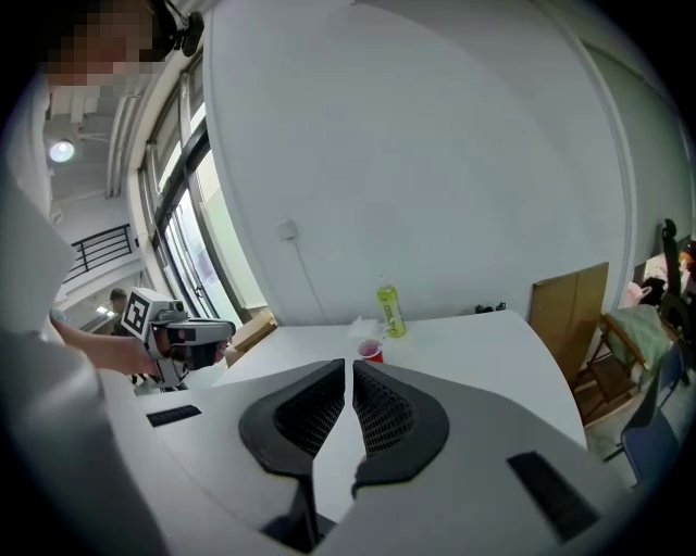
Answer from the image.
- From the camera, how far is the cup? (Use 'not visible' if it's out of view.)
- 0.417m
